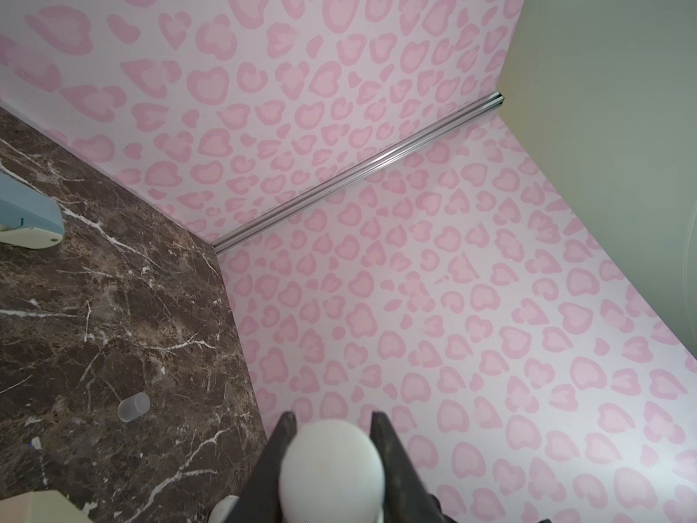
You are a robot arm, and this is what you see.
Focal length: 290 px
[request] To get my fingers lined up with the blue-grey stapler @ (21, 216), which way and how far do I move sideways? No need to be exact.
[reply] Relative to the jaws, the side-to-side position of the blue-grey stapler @ (21, 216) is 32 centimetres to the left.
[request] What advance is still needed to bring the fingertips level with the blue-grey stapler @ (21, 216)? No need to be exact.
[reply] Moving straight along its axis, the tool tip reaches the level of the blue-grey stapler @ (21, 216) after 23 centimetres.
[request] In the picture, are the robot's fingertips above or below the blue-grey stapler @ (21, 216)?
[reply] In the picture, the robot's fingertips are below the blue-grey stapler @ (21, 216).
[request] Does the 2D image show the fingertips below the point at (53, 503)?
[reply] No.
